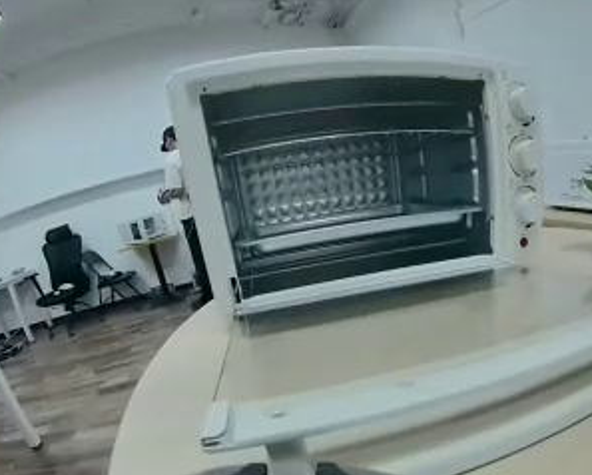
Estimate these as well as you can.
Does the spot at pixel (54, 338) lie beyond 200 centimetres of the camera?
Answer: yes
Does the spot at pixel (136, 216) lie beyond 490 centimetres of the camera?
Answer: no
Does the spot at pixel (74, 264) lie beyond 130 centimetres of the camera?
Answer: yes
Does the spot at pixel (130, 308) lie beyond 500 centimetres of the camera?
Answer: no
